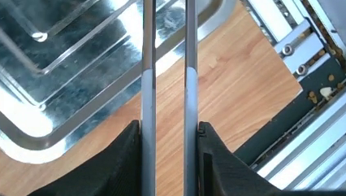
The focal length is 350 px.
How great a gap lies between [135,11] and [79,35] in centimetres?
5.5

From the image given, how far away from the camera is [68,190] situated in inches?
3.13

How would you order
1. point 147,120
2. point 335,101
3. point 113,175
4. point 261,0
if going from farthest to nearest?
point 335,101 → point 261,0 → point 147,120 → point 113,175

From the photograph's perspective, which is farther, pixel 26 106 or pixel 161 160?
pixel 161 160

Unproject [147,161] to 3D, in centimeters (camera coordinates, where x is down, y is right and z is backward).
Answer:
(2.3, -0.9, -12.9)

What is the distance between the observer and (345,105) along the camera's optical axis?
389 mm

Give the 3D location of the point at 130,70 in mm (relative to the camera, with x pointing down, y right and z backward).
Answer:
(-26, -39, -327)

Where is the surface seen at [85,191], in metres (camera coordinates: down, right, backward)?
(0.021, -0.019, -0.079)

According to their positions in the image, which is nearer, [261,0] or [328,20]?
[261,0]

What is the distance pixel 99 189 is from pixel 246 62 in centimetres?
29.0

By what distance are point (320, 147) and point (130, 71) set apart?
23.2cm

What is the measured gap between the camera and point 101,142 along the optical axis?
340 mm

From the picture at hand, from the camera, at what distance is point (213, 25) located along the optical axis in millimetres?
324

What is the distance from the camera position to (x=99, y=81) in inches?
12.79

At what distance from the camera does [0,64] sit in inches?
11.97

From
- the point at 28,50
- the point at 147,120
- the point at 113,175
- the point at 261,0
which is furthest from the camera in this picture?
the point at 261,0

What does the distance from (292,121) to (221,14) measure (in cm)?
15.9

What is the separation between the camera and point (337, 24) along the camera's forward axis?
404 mm

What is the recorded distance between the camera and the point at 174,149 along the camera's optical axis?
0.357 meters

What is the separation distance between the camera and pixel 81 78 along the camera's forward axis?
32.1 cm

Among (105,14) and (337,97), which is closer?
(105,14)

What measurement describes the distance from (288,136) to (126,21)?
0.224 m

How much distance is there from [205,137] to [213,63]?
0.227m
